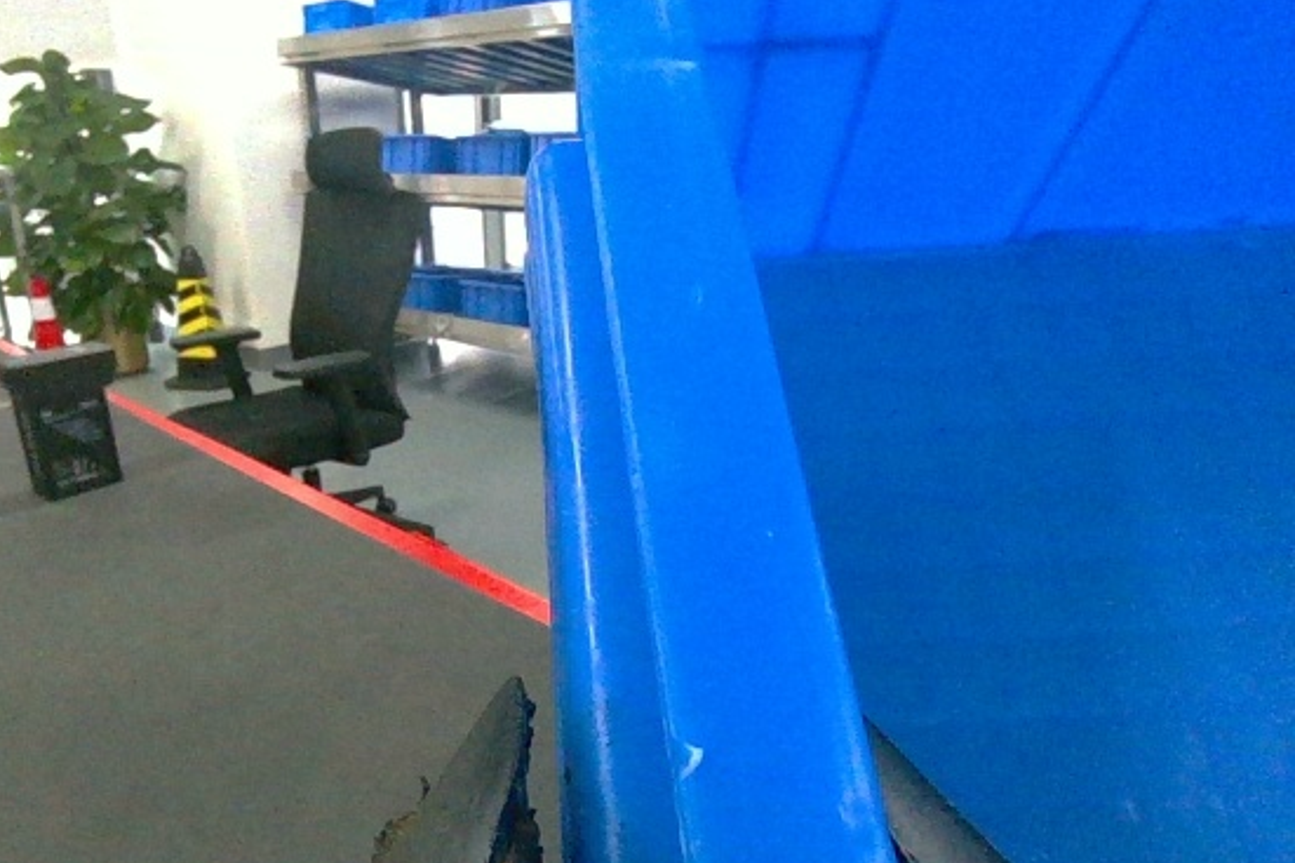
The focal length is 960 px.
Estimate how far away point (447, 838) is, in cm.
8.0
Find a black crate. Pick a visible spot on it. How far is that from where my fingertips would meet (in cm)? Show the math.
Where the fingertips would meet: pixel (647, 721), depth ≈ 10.0 cm
Black crate: pixel (62, 419), depth ≈ 92.5 cm
Forward = object depth - fingertip depth = 92.5 - 10.0 = 82.5 cm
Right of the fingertips ≈ -49.8 cm
Down from the fingertips ≈ -10.7 cm
Straight-line distance = √(forward² + right² + down²) = √(82.5² + (-49.8)² + (-10.7)²) = 97.0 cm
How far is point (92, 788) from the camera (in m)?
0.54
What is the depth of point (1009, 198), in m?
0.28
